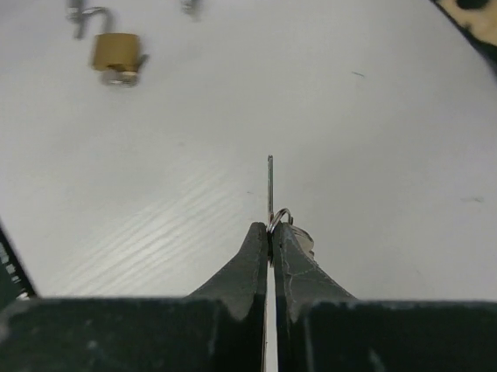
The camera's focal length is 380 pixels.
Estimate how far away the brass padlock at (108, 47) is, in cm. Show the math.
True span ≈ 4.0 cm
Edge pixels: (92, 52), (138, 38)
Apparent span = sqrt((138 - 92)^2 + (52 - 38)^2) = 48 px
Depth = focal length * true span / apparent span = 380 * 4.0 / 48 = 31.7 cm
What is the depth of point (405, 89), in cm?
31.4
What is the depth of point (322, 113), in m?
0.310
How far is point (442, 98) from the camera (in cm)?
31.1
